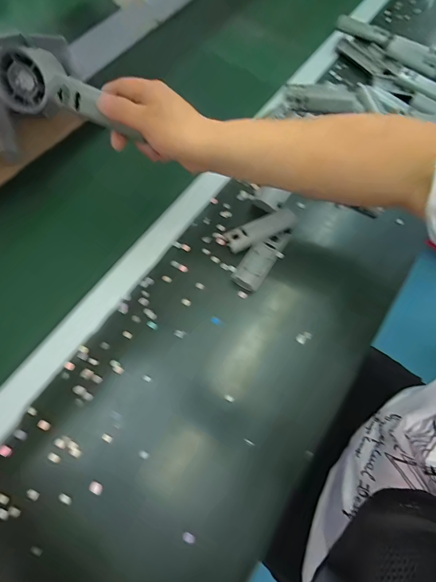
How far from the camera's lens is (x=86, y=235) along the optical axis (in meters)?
0.713

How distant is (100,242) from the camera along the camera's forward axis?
28.73 inches

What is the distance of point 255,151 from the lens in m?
0.342

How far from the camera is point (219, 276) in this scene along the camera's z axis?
447 millimetres

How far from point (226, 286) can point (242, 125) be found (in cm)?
19.7

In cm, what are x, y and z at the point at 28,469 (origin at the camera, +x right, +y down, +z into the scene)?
(-20.5, 19.3, 35.1)

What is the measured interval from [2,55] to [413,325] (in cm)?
135.4

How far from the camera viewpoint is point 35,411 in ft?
1.226

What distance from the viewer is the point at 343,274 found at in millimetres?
627

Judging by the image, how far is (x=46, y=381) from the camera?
39.6 centimetres

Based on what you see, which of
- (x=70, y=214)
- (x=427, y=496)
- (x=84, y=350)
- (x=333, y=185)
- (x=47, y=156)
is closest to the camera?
(x=427, y=496)

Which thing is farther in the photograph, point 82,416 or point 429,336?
point 429,336

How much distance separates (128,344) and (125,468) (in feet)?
0.456

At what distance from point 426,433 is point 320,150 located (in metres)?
0.309

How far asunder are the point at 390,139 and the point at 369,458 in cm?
37.5

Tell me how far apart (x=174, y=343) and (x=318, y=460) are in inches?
20.05

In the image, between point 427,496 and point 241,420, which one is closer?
point 427,496

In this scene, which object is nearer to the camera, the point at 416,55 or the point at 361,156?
the point at 361,156

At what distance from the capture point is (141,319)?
0.420 m

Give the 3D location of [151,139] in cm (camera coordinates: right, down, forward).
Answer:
(-7.1, -16.3, 35.0)

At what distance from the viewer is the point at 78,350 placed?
1.316 ft

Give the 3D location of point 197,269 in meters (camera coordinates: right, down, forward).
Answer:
(-0.029, -0.030, 0.450)

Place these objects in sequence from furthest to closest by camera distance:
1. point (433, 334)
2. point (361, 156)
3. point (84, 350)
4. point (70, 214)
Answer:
point (433, 334) > point (70, 214) > point (84, 350) > point (361, 156)
